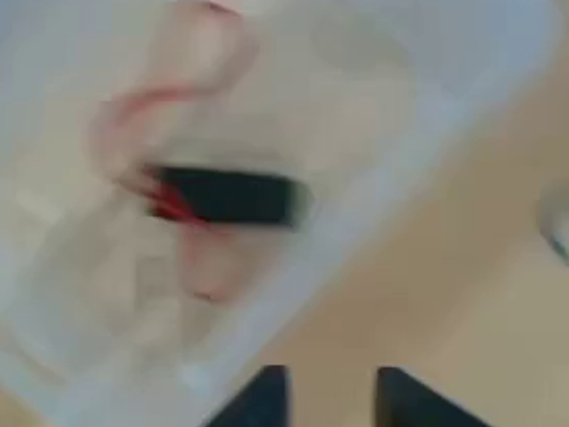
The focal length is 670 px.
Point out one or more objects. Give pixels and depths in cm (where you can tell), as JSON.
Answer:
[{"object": "red rubber band", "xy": [180, 56]}, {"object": "small black block", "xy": [227, 201], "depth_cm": 25.6}]

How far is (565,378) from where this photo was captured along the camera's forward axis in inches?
11.05

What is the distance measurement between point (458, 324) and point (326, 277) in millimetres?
59

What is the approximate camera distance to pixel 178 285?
0.879 ft

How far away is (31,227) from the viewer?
0.867 feet

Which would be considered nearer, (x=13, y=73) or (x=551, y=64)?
(x=13, y=73)

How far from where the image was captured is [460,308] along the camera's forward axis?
0.278 m

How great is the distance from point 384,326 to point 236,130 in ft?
0.329

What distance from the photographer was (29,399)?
26.2 centimetres

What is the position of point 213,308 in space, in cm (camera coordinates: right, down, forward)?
(-2.9, 3.9, 26.9)

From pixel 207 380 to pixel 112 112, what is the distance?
0.115 m

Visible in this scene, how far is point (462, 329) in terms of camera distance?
0.912 feet

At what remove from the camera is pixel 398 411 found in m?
0.085

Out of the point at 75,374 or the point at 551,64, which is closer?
the point at 75,374

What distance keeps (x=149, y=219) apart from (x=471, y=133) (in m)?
0.136

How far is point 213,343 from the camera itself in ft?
0.882

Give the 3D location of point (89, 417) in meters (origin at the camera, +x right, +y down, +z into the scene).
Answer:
(-0.080, 0.084, 0.263)
